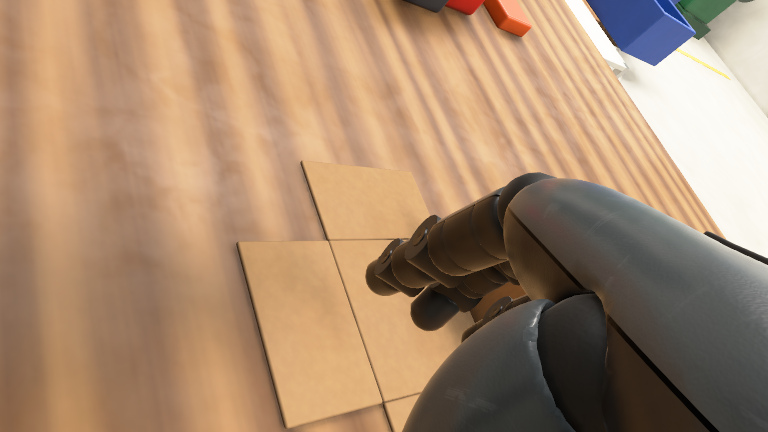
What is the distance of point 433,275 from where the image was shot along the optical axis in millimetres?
176

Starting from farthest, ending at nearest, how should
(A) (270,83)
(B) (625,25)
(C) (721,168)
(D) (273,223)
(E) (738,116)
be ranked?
(E) (738,116) → (C) (721,168) → (B) (625,25) → (A) (270,83) → (D) (273,223)

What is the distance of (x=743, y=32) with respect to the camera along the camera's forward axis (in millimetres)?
7433

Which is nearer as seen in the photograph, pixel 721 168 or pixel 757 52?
pixel 721 168

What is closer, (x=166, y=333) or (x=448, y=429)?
(x=448, y=429)

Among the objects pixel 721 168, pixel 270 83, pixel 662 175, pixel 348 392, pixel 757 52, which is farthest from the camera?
pixel 757 52

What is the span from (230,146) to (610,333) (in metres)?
0.292

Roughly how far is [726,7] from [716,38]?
75.5 cm

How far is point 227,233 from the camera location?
0.300m

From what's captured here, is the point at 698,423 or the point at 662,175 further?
the point at 662,175

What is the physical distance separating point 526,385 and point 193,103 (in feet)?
0.995

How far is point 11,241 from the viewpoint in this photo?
0.765 ft

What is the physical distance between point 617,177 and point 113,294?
0.605 meters

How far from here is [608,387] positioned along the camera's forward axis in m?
0.074

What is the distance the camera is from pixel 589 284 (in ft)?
0.287

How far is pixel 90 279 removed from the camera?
0.800 feet

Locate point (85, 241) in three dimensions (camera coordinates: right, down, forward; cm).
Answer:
(-13.5, 1.2, 25.2)

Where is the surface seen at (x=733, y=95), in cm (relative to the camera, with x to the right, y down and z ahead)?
(412.5, -142.2, 657.5)

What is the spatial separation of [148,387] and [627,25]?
4.273 meters

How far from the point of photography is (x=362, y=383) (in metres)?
0.295

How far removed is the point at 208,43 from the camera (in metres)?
0.374

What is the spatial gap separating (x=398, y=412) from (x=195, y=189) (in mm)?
163

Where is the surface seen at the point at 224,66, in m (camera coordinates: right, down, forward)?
(-0.106, -0.100, 0.371)
